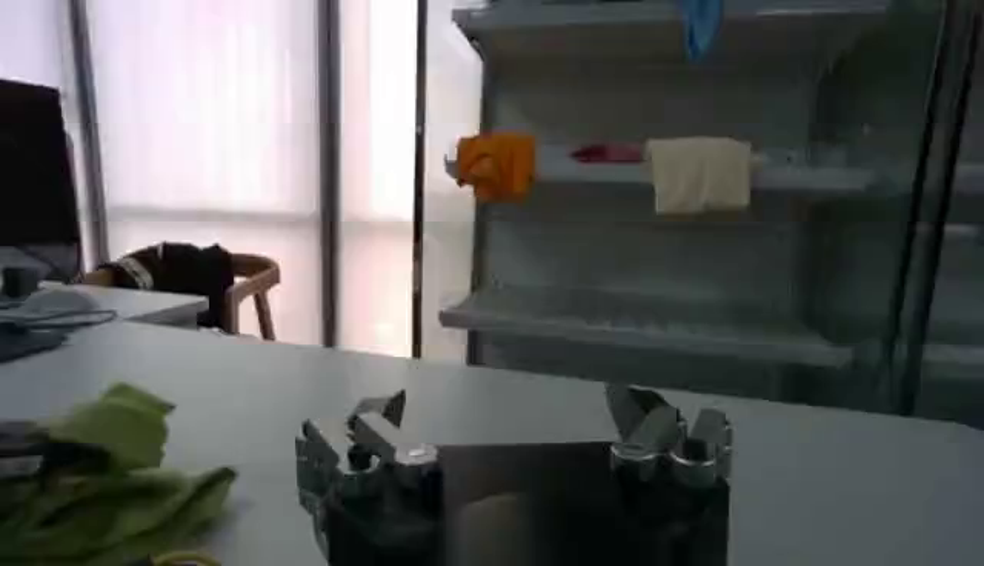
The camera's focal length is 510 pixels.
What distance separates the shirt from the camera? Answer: Looks like 0.328 m.
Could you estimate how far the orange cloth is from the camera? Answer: It's roughly 1.156 m from the lens.
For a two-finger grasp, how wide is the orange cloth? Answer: Around 0.189 m across.
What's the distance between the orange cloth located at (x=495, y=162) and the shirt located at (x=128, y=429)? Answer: It's about 0.943 m.
